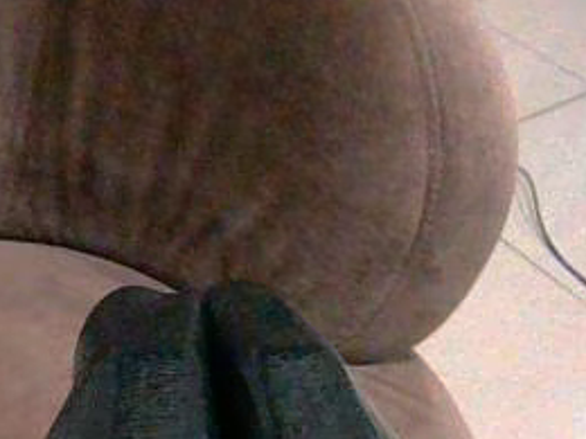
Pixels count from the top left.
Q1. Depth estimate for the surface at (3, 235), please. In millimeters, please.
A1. 648 millimeters.

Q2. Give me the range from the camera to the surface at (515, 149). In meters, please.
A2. 0.591 meters.

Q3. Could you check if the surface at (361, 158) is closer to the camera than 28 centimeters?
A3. No.

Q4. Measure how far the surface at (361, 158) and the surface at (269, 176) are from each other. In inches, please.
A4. 2.4 inches.

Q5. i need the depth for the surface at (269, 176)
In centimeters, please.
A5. 58.1 centimeters.

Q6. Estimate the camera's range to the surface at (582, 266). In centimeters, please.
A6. 140.8 centimeters.

